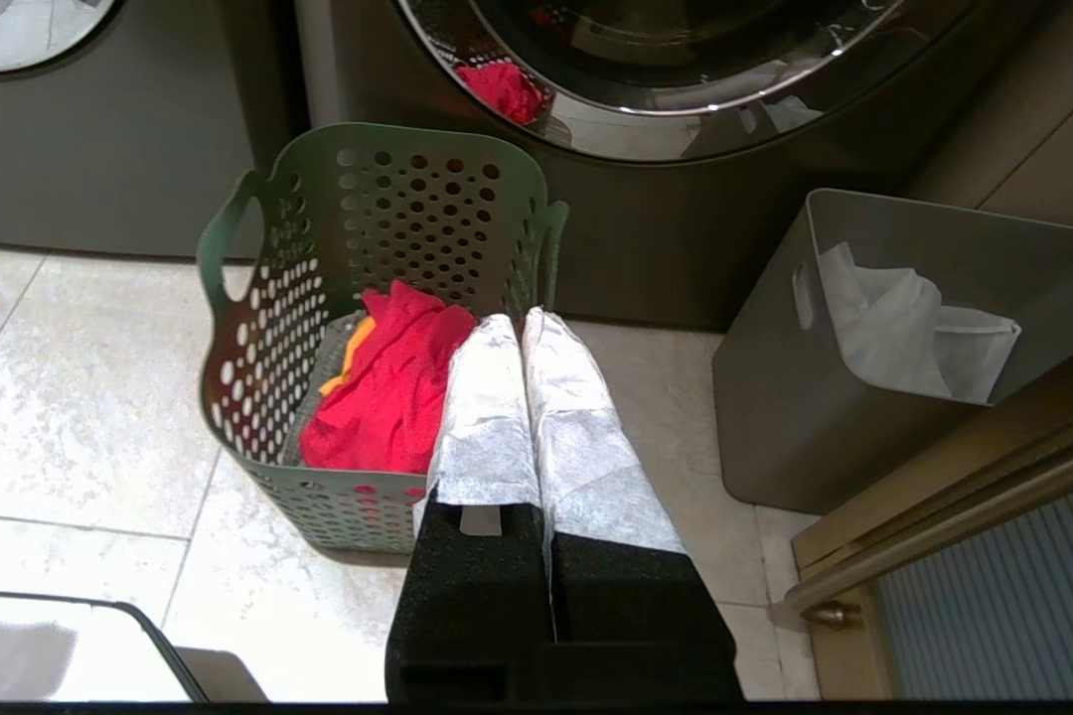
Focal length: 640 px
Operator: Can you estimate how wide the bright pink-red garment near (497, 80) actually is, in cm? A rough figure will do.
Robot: roughly 5 centimetres
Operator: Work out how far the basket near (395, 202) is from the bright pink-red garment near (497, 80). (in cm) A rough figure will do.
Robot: roughly 19 centimetres
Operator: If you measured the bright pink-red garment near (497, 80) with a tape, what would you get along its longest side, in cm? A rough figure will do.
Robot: roughly 7 centimetres
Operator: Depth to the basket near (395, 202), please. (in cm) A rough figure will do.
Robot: roughly 75 centimetres
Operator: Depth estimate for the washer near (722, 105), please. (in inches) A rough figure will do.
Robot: roughly 25 inches
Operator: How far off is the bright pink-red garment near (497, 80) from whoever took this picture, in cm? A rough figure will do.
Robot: roughly 63 centimetres
